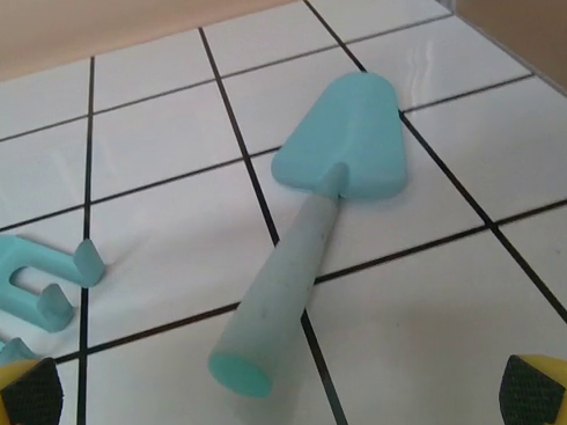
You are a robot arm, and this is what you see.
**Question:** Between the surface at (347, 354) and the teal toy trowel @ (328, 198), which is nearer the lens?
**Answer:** the surface at (347, 354)

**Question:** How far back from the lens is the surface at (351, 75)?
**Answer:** 28 cm

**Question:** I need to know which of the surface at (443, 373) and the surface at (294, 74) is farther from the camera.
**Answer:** the surface at (294, 74)

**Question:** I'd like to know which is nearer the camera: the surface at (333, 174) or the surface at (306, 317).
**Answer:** the surface at (306, 317)

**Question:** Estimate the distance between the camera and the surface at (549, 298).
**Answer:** 19 cm

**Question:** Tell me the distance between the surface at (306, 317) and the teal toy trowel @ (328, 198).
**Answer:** 6 cm

